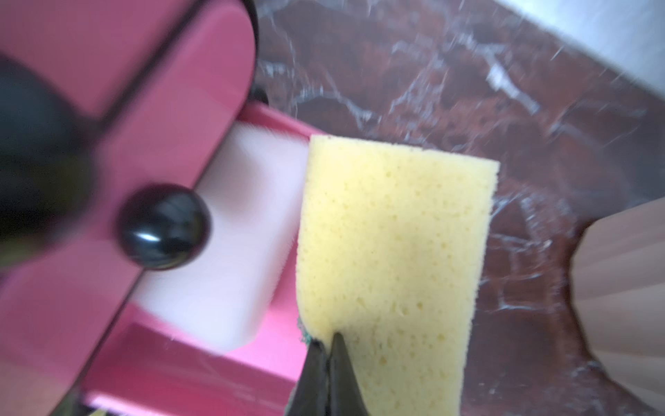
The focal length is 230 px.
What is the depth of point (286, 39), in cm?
22.0
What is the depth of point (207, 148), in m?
0.114
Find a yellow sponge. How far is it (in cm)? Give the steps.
Location: (398, 204)
Opposite edges: (297, 266), (476, 294)
Span in pixels = √((476 − 297)² + (294 − 266)²) = 181 px
True span ≈ 6.3 cm
Depth = focal length × true span / span in pixels = 230 × 6.3 / 181 = 8.0 cm
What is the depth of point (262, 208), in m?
0.146
